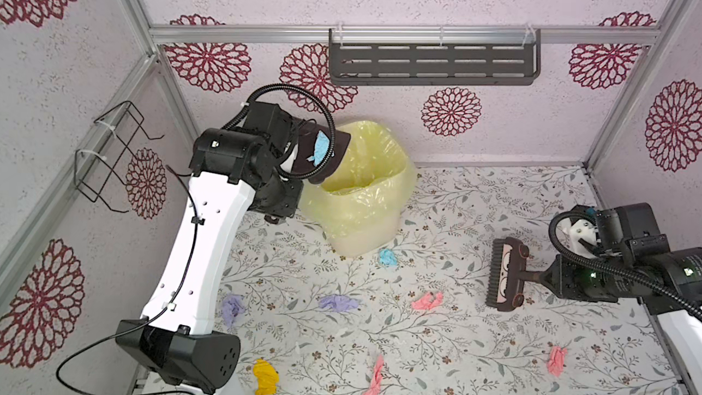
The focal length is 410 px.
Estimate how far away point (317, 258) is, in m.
1.035
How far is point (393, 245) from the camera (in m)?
1.060
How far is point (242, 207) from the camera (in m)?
0.493
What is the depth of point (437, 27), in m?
0.943
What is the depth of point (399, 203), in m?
0.854
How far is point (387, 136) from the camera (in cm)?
93.3
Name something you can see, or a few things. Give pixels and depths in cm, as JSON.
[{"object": "bin with yellow-green bag", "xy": [362, 203], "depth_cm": 81.2}, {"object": "pink paper scrap", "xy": [557, 355], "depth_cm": 86.4}, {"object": "pink paper scrap", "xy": [430, 300], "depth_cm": 94.6}, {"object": "yellow paper scrap", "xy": [268, 378], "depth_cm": 83.4}]
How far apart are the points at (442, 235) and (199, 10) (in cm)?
78.9
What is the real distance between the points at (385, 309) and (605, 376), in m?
0.485
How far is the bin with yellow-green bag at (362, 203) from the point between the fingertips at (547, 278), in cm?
36.9
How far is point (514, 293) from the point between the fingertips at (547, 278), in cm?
10.0
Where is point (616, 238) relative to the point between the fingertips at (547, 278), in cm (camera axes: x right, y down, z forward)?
1.6, -8.5, -17.9
